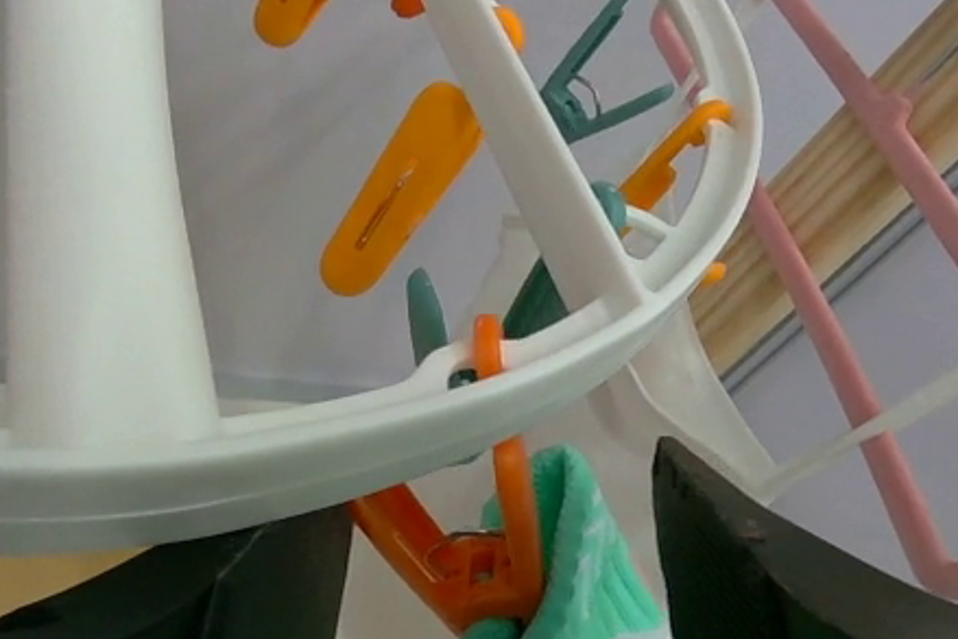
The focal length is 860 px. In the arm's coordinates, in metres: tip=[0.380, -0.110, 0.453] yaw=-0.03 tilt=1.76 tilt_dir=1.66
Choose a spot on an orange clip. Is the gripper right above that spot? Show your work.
Orange clip: at (485, 576)
Where the gripper would land: (494, 459)
Offset right in the image ≈ -0.002 m
Offset up in the image ≈ -0.027 m
Image right, in the arm's axes = (cos(yaw), sin(yaw)) = (cos(-0.03), sin(-0.03)) = (1.000, -0.030)
Image up, in the arm's axes = (-sin(yaw), cos(yaw)) = (0.030, 1.000)
Move = offset right × image right + offset up × image up = -0.002 × (1.000, -0.030) + (-0.027) × (0.030, 1.000) = (-0.003, -0.027) m
Target = tip + move = (0.380, -0.110) + (-0.003, -0.027) = (0.377, -0.137) m
Distance to move = √((-0.003)² + (-0.027)²) = 0.027 m
Lined up (within 0.02 m)? 0.027 ≥ 0.02, so no
